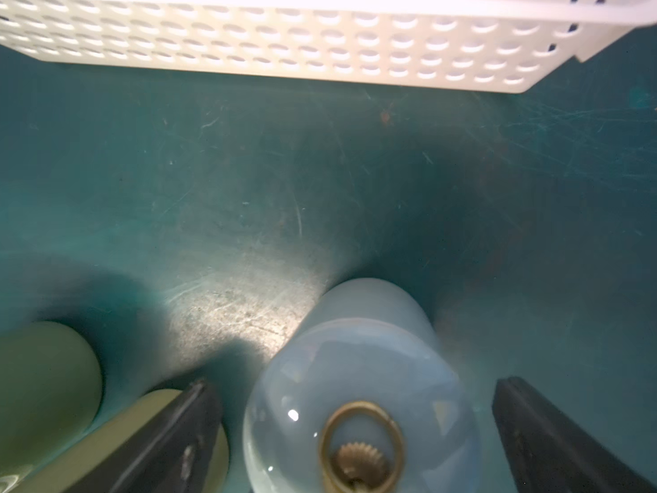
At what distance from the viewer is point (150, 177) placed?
20.7 centimetres

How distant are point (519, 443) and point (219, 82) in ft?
0.751

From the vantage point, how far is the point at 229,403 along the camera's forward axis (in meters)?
0.208

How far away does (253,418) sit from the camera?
10.6cm

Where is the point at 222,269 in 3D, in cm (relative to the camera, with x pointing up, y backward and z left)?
(-1.3, -20.4, 6.9)

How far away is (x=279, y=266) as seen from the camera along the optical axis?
19.8cm

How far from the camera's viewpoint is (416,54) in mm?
143

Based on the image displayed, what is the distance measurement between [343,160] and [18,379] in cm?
21.2

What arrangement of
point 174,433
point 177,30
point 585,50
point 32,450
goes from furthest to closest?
point 32,450, point 177,30, point 585,50, point 174,433

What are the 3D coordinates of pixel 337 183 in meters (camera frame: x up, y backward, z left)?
(0.038, -0.189, -0.006)

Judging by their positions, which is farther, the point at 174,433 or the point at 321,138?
the point at 321,138

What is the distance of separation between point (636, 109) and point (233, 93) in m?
0.246

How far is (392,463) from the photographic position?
0.288 ft

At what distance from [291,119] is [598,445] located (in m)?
0.192

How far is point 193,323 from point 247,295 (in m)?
0.042

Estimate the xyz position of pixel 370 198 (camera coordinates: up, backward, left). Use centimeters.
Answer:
(2.9, -18.7, -2.7)

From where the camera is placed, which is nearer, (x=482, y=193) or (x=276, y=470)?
(x=276, y=470)

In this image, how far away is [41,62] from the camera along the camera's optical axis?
214 millimetres

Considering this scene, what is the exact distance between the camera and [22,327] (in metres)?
0.208

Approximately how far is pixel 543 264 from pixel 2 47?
38.2 cm

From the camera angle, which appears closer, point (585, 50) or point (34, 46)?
point (585, 50)

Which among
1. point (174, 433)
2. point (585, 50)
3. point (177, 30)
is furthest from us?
point (177, 30)

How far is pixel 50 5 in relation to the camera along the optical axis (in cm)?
14.7
